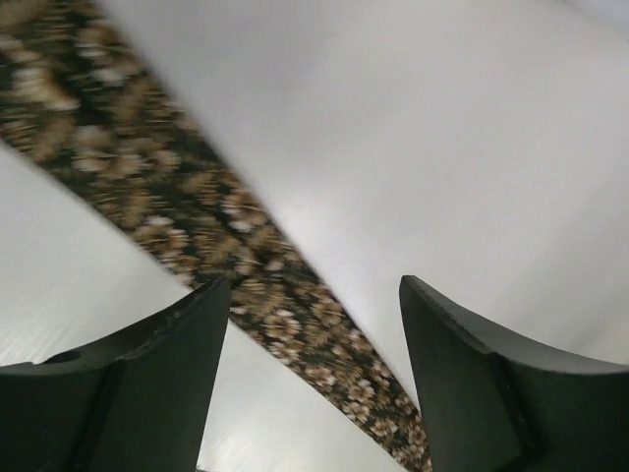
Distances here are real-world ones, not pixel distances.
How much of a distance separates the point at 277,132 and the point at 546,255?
0.242 meters

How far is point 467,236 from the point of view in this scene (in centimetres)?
26.6

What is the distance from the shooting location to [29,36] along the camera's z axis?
13.9cm

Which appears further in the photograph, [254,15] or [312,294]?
[312,294]

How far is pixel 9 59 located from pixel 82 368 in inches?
5.53

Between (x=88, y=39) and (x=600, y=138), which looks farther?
(x=600, y=138)

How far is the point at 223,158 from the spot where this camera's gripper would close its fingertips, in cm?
8.0

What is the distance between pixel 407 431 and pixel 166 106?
0.322m

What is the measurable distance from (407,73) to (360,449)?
30.2cm

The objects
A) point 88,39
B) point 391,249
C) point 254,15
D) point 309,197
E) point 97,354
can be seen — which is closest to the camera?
point 97,354

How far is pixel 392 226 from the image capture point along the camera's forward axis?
24.3cm

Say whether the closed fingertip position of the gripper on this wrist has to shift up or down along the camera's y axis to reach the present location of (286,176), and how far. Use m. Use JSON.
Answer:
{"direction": "up", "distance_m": 0.052}

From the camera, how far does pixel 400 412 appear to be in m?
0.317

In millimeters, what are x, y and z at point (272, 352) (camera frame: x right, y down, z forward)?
(-29, 74, 245)

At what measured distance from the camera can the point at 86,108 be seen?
0.153 m

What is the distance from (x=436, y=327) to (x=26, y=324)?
201 mm

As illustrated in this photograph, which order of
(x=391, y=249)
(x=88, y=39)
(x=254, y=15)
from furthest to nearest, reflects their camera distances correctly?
(x=391, y=249), (x=254, y=15), (x=88, y=39)

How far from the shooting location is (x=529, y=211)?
10.79 inches

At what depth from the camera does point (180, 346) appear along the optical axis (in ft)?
0.311

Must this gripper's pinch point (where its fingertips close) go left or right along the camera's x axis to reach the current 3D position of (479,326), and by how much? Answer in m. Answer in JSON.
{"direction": "right", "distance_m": 0.042}

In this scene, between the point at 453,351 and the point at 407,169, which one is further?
the point at 407,169

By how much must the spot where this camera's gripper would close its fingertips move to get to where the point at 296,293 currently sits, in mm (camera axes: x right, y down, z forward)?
(-11, 16, 80)

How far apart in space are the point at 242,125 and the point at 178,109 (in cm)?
3.3

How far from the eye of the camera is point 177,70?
0.167 meters

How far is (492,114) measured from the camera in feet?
0.749

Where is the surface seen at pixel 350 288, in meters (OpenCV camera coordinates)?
(0.023, 0.034, 0.254)

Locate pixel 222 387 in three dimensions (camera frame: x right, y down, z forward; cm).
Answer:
(-6.4, 10.1, 25.2)
